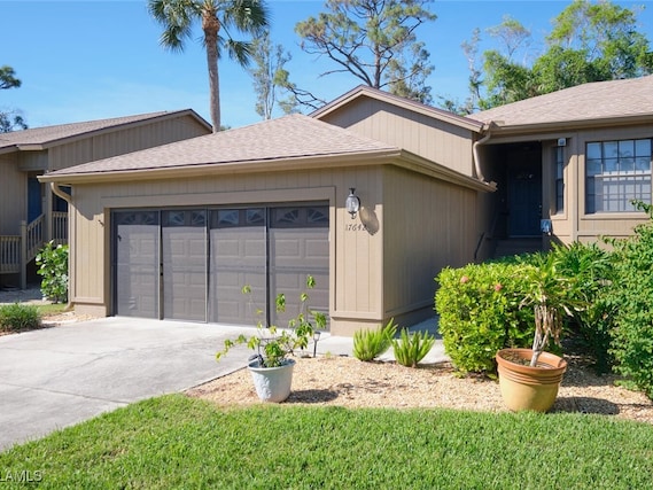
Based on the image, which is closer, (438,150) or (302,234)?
(302,234)

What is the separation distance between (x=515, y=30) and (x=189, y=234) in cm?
3220

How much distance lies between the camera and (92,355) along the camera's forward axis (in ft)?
23.9

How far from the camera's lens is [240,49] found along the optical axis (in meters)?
21.4

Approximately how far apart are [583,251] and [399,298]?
9.49ft

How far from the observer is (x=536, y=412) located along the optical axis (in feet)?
15.0

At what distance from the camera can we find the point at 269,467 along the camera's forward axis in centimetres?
358

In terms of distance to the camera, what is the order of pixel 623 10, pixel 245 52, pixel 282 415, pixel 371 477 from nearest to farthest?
pixel 371 477 < pixel 282 415 < pixel 245 52 < pixel 623 10

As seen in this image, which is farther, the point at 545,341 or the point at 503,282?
the point at 503,282

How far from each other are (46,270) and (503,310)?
11073mm

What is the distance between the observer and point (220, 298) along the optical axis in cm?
955

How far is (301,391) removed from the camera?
5.39m

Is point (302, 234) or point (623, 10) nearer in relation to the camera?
point (302, 234)

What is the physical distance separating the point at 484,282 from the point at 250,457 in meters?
3.20

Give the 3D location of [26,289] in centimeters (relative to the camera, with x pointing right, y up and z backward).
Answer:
(-871, -130, -1533)

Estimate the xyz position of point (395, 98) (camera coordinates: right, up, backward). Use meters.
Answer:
(1.78, 3.79, -13.53)

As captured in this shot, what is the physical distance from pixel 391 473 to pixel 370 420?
3.10 ft

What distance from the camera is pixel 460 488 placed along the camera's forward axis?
3230 mm

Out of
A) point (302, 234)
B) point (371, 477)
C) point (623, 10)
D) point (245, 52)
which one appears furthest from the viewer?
point (623, 10)

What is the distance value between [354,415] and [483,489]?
1.47 meters

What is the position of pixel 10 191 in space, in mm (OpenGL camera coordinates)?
(-9753, 1668, -16295)

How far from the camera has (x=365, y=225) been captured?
809cm

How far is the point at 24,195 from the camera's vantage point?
1659cm
